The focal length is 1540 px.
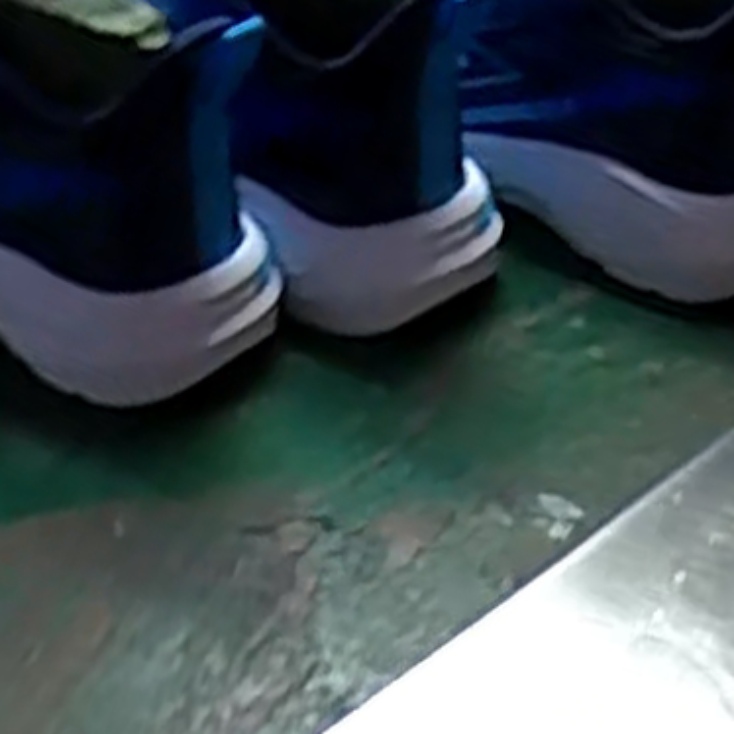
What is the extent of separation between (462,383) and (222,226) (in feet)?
0.284

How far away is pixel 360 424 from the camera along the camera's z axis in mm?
452

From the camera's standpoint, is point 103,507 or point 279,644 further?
point 103,507

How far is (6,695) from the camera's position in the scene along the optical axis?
0.364m

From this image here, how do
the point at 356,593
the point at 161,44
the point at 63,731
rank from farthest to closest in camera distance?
the point at 161,44 > the point at 356,593 > the point at 63,731

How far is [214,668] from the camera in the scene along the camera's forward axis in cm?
36.8

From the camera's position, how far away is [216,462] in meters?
0.436

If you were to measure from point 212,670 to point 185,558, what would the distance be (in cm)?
4.3

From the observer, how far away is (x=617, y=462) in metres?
0.434

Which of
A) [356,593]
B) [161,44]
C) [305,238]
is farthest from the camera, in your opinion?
[305,238]

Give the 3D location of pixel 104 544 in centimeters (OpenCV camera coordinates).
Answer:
(-6.9, 4.7, 40.9)

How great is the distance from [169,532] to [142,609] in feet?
0.099

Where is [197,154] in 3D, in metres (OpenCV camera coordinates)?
(-0.048, -0.060, 0.439)

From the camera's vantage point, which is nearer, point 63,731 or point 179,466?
point 63,731

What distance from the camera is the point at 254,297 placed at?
457mm

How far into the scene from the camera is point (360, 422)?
1.487 ft

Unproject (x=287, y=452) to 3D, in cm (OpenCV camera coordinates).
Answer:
(-2.3, 2.4, 44.1)

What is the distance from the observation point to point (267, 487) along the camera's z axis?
0.425 meters

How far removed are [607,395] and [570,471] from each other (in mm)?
42

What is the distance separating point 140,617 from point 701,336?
203mm

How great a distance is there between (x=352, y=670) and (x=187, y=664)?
0.132ft

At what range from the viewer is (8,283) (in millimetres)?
462

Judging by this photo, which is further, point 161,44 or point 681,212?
point 681,212
